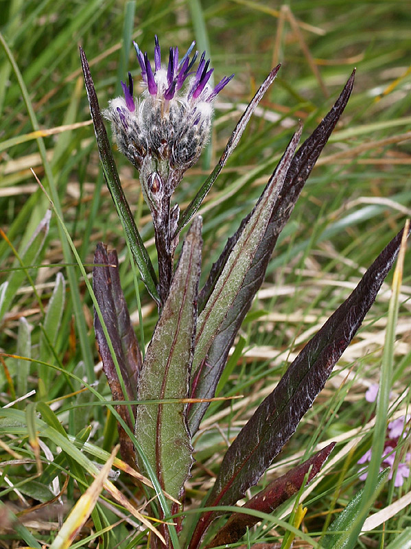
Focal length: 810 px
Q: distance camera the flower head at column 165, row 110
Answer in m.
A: 0.160 m
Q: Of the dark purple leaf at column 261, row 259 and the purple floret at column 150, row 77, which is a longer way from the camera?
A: the dark purple leaf
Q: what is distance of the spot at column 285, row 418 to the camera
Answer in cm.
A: 16.5 cm
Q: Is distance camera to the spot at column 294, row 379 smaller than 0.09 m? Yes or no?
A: no
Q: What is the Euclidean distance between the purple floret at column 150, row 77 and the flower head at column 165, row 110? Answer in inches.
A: 0.3 in
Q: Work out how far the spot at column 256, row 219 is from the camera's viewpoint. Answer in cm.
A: 16.9 cm
